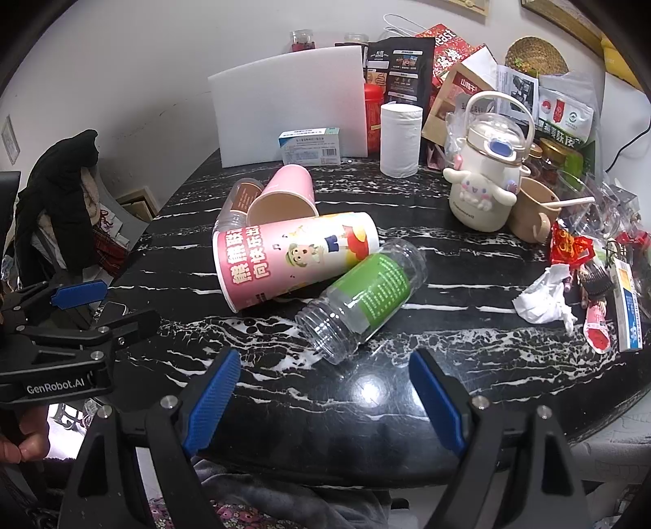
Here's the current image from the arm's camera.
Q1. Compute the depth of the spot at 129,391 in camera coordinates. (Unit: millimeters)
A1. around 217 millimeters

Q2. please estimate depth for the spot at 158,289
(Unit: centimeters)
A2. around 31.5 centimeters

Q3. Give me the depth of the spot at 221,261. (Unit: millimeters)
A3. around 214 millimeters

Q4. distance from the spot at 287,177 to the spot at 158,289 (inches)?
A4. around 9.8 inches

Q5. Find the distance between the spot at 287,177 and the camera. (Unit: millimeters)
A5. around 312 millimeters

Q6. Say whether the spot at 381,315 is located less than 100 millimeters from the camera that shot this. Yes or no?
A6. no

